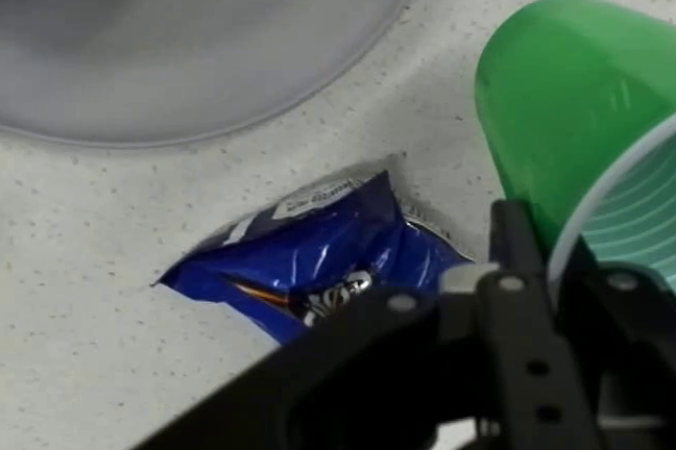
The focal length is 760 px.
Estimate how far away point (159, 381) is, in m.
0.400
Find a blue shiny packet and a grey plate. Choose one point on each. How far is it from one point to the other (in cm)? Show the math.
Blue shiny packet: pixel (331, 261), depth ≈ 31.9 cm
Grey plate: pixel (184, 10), depth ≈ 30.1 cm
Difference in the image plane ≈ 11.6 cm
Depth difference = 31.9 − 30.1 = 1.8 cm
Straight-line distance = √(difference in the image plane² + depth difference²) = √(11.6² + 1.8²) = 11.7 cm
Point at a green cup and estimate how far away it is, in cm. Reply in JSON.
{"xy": [601, 85], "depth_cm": 15.8}
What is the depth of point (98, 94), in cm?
31.2
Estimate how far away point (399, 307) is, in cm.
11.9
